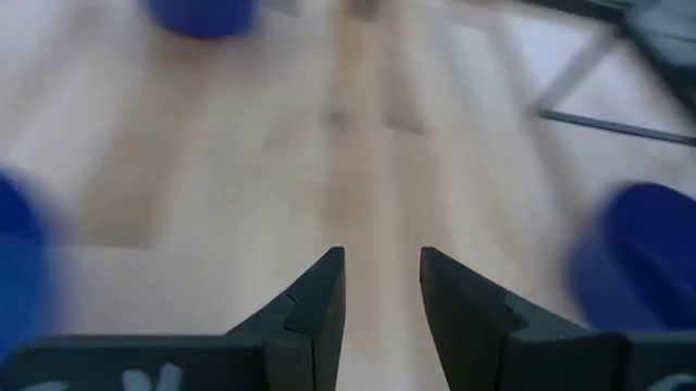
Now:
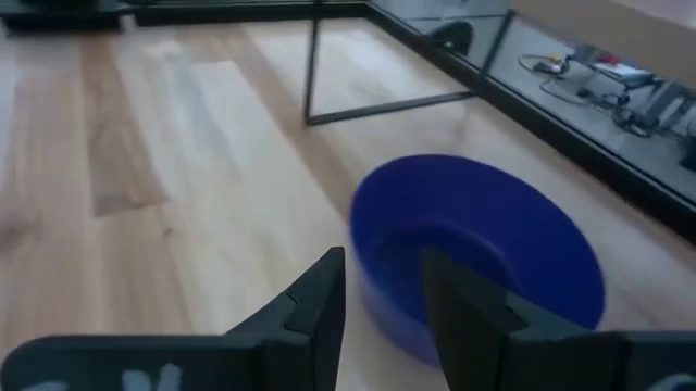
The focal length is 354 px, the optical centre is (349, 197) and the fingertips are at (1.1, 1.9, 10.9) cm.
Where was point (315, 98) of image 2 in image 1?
[555, 94]
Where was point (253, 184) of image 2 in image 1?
[493, 150]
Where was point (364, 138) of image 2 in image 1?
[588, 148]
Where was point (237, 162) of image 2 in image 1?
[482, 126]
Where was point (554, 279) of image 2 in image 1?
out of view
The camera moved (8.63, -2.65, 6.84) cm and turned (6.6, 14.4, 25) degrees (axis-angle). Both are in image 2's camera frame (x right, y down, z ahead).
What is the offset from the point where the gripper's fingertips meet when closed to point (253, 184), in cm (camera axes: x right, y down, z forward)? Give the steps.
Same point in image 1: (493, 150)
Lens distortion: small
With the camera's turn undone = (493, 150) rotated by (-6.6, -14.4, -25) degrees = (376, 158)
Parallax in x = 376 - 253 = 123 px
Pixels from centre = 376 - 349 = 27 px
Depth = (focal length * move right - pixels from centre * move ahead) / parallax = (354 * 8.63 - 27 * 6.84) / 123 = (3055.02 - 184.68) / 123 = 2870.34 / 123 = 23.3 cm
Right of the camera = (x - centre x) * depth / focal length = (253 - 349) * 23.3 / 354 = -6.3 cm
Down from the camera = (y - centre y) * depth / focal length = (184 - 197) * 23.3 / 354 = -0.9 cm
Offset = (right, down, depth) - fingertips = (-6.3, -0.9, 23.3) - (1.1, 1.9, 10.9) = (-7.4, -2.8, 12.4) cm
Is that point where the fingertips would close? no
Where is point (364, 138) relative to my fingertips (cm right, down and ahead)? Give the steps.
Same point in image 1: (588, 148)
Lens distortion: small
With the camera's turn undone = (588, 148) rotated by (-6.6, -14.4, -25) degrees = (446, 125)
Parallax in x = 446 - 364 = 82 px
Pixels from centre = 446 - 349 = 97 px
Depth = (focal length * move right - pixels from centre * move ahead) / parallax = (354 * 8.63 - 97 * 6.84) / 82 = (3055.02 - 663.48) / 82 = 2391.54 / 82 = 29.2 cm
Right of the camera = (x - centre x) * depth / focal length = (364 - 349) * 29.2 / 354 = 1.2 cm
Down from the camera = (y - centre y) * depth / focal length = (138 - 197) * 29.2 / 354 = -4.9 cm
Offset = (right, down, depth) - fingertips = (1.2, -4.9, 29.2) - (1.1, 1.9, 10.9) = (0.1, -6.8, 18.3) cm
Is that point where the fingertips would close? no
